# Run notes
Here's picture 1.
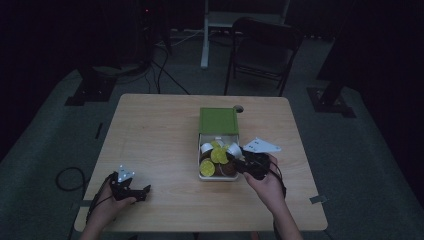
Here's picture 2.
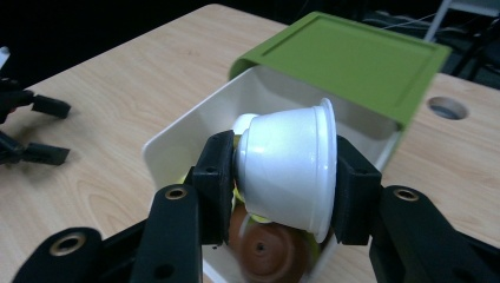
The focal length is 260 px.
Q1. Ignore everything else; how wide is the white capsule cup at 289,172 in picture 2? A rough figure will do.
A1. roughly 32 mm

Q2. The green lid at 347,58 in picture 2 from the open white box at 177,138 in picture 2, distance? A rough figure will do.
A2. 158 mm

